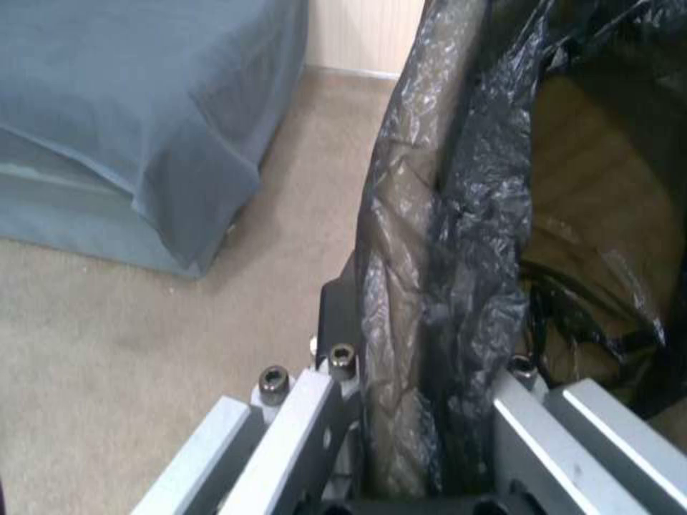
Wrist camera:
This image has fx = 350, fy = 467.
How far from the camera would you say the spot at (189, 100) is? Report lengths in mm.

Approx. 511mm

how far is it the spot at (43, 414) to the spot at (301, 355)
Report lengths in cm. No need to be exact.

Approx. 42cm

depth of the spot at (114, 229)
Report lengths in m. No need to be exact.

Approx. 0.66m

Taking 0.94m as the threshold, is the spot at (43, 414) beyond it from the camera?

No

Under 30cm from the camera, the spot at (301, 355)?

No

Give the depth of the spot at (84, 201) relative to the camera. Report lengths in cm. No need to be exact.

Approx. 63cm

